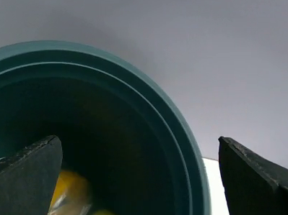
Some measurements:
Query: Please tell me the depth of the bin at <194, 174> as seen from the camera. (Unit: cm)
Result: Approximately 27 cm.
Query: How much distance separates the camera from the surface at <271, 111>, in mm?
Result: Approximately 451 mm.
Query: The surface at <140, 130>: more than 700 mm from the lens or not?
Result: No.
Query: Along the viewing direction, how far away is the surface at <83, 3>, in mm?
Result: Approximately 252 mm.
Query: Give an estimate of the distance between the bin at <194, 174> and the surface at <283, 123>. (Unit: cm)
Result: Approximately 30 cm.
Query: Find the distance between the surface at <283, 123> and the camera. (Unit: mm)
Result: Approximately 494 mm.
